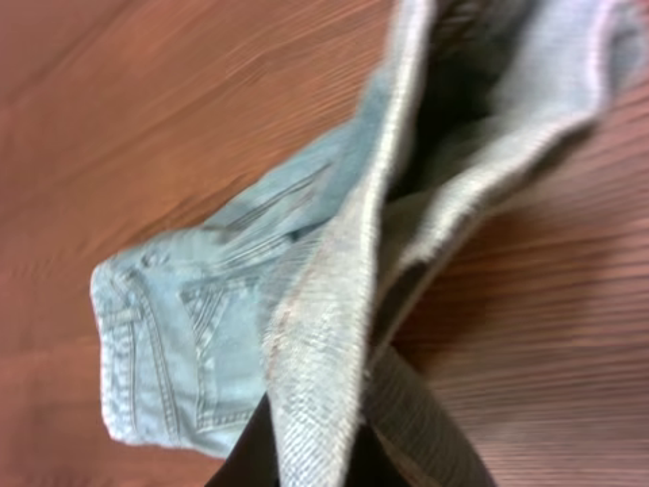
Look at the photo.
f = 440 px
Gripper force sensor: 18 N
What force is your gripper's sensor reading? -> 18 N
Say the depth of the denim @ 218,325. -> About 39.9 cm
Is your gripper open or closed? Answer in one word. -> Closed
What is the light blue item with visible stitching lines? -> It is a piece of denim clothing that looks like jeans.
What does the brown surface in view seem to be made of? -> Wood
